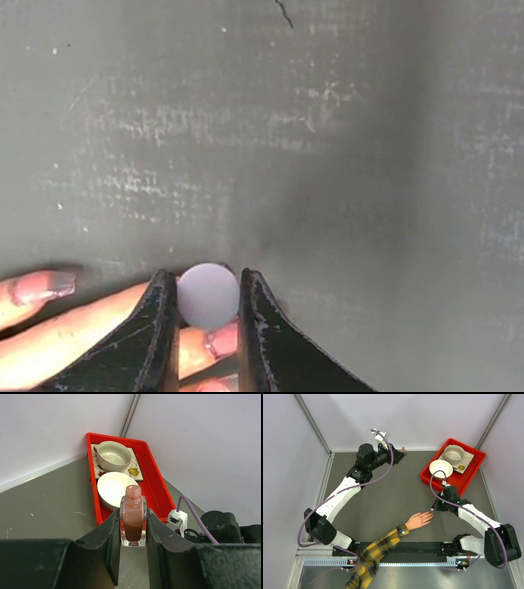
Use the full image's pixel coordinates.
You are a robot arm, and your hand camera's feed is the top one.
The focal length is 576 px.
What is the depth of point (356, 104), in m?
0.153
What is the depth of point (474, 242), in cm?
15.3
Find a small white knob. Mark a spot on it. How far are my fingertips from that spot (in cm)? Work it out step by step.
Where the fingertips would meet: pixel (213, 283), depth ~ 14.9 cm
Small white knob: pixel (210, 293), depth ~ 13.2 cm
Ahead = object depth - fingertip depth = 13.2 - 14.9 = -1.7 cm
Right of the fingertips ~ 0.0 cm
Down from the fingertips ~ 0.0 cm
Total distance = sqrt(ahead**2 + right**2 + down**2) = sqrt((-1.7)**2 + 0.0**2 + 0.0**2) = 1.7 cm
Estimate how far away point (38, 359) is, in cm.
19.3
